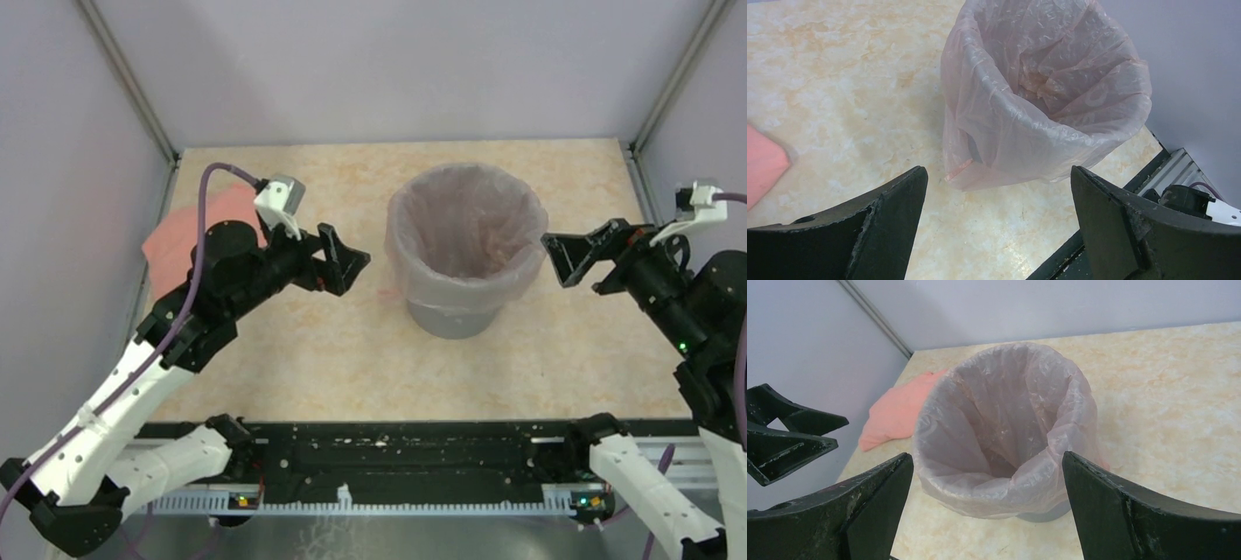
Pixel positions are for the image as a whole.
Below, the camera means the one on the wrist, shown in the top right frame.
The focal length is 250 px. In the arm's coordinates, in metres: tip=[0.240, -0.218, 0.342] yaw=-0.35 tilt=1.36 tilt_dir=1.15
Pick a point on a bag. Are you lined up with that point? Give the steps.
Bag: at (1038, 111)
Spot straight below the gripper: (935, 235)
Gap right in the picture: about 0.062 m
Gap up in the picture: about 0.092 m
Picture right, in the arm's axes = (cos(yaw), sin(yaw)) = (cos(-0.35), sin(-0.35)) = (0.939, -0.343)
Picture up, in the arm's axes = (-sin(yaw), cos(yaw)) = (0.343, 0.939)
Move = gap right * picture right + gap up * picture up = 0.062 * (0.939, -0.343) + 0.092 * (0.343, 0.939) = (0.090, 0.065) m
Target = tip + move = (0.240, -0.218) + (0.090, 0.065) = (0.330, -0.153) m
Distance to move = sqrt(0.090^2 + 0.065^2) = 0.111 m
Lined up (within 0.02 m)? 0.111 >= 0.02, so no
